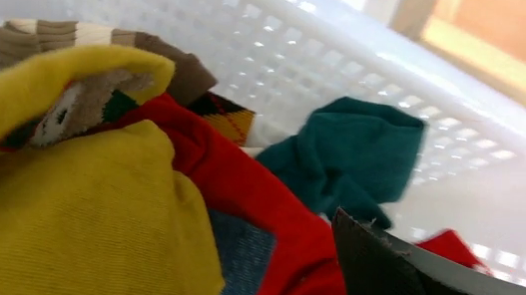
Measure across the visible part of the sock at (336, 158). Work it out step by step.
Real size ≈ 5.8 cm
Edges: (315, 212), (360, 101)
Size in pixels = √((360 − 315)² + (212 − 101)²) = 120 px
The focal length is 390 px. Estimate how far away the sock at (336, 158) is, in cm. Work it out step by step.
Distance from the camera = focal length × real size ÷ size in pixels = 390 × 5.8 ÷ 120 = 18.9 cm
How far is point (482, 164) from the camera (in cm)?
19.3
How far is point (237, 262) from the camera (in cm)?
18.2
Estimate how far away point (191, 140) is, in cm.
17.3
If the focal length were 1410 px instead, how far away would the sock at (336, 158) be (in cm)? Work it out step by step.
Distance from the camera = focal length × real size ÷ size in pixels = 1410 × 5.8 ÷ 120 = 68.2 cm
